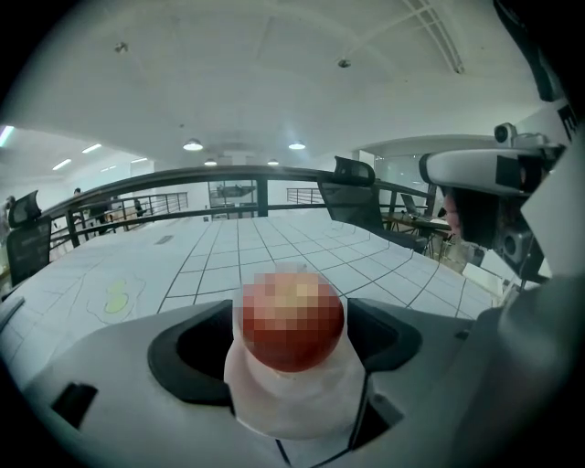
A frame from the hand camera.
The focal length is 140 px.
How much distance separates the camera from the apple @ (292,321)? Report lengths in millimetres. Just the number.
60
Which lies at the greater depth: the surface at (332,118) or the surface at (227,291)?
surface at (332,118)
What's the front-to-back distance from the surface at (290,232) to the surface at (362,154), relative to the camera? Report lengths in millimetres. Just the number.
3355
Tell me how far into the scene the surface at (186,274) sits, measured from the camera. Report lengths in millimetres. Just the number.
208
For this image, determine the depth of the surface at (292,130). Report lengths in millimetres. Just the number.
4129
What is the depth value of the surface at (221,267)? Report lengths in millimetres. Just the number.
244
